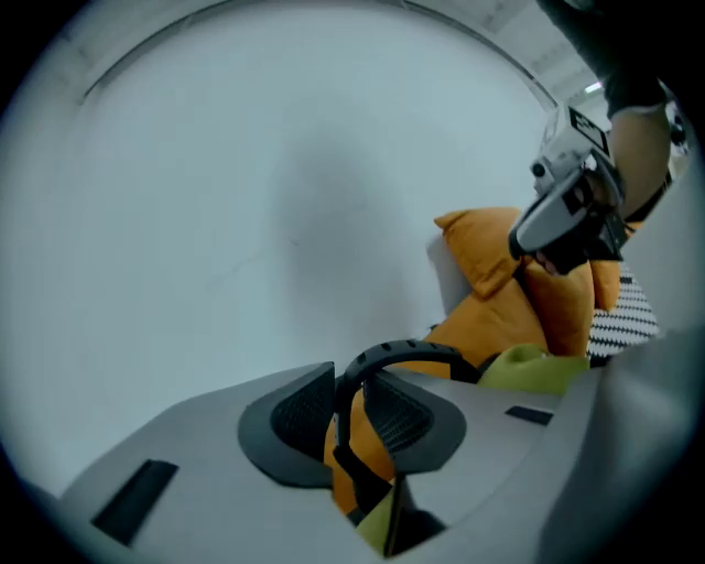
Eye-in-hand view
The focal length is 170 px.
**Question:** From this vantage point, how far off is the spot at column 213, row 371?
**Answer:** ~24.9 cm

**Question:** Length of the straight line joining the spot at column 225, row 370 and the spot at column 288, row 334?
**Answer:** ~15.3 cm

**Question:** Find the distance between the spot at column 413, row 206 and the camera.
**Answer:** ~34.0 cm

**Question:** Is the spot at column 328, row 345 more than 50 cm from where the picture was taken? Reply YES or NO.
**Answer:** NO

